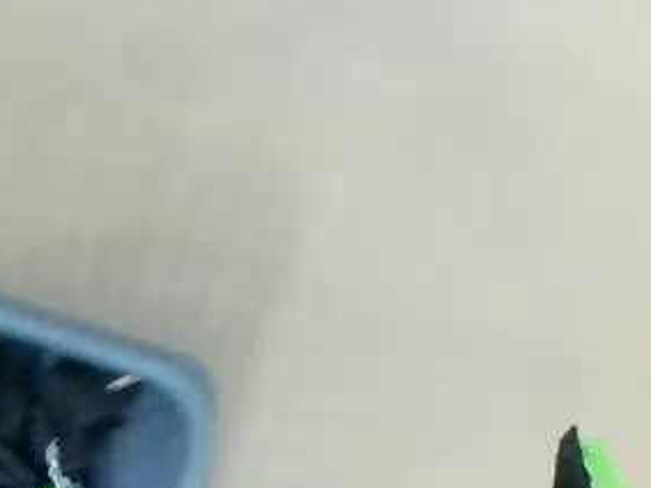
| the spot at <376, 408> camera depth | 369 millimeters. |
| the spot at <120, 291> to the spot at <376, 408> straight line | 127 millimeters. |
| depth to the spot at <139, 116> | 373 millimeters. |
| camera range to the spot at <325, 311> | 370 millimeters. |
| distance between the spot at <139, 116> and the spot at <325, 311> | 123 millimeters. |
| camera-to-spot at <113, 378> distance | 343 millimeters. |
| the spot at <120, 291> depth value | 369 millimeters. |
